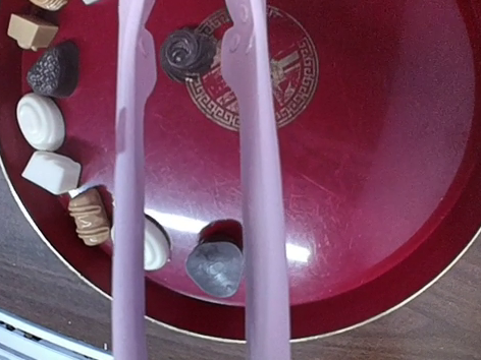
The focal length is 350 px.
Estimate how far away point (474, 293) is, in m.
0.180
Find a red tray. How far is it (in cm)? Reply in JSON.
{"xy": [395, 80], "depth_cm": 14.9}
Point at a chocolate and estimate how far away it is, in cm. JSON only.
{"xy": [85, 207], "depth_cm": 19.1}
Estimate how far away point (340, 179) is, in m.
0.174
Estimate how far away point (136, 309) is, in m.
0.074
